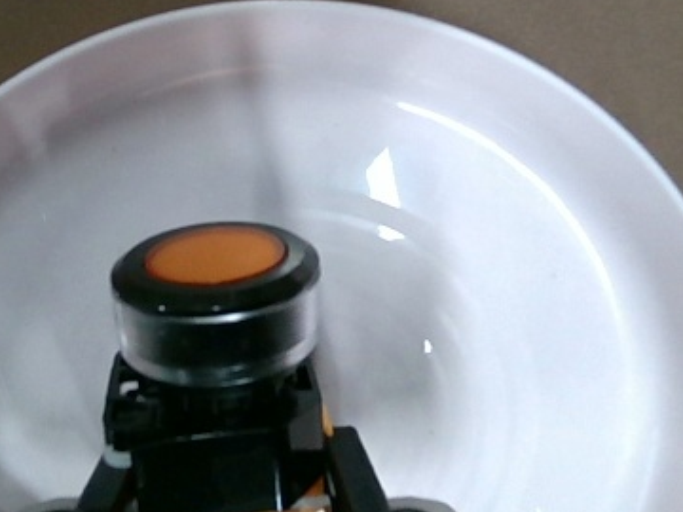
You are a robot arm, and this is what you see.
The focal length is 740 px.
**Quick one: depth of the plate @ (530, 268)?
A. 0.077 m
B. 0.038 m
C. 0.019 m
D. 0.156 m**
D.

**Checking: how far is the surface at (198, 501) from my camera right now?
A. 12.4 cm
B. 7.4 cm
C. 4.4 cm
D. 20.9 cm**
A.

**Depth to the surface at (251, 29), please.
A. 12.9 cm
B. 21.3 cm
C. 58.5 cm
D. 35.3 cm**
A.

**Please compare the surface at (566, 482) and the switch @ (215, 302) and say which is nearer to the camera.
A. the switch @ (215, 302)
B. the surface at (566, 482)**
A.

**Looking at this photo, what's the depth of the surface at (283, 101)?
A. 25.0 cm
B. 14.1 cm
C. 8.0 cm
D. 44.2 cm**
B.

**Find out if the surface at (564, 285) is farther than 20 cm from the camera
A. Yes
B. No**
B.

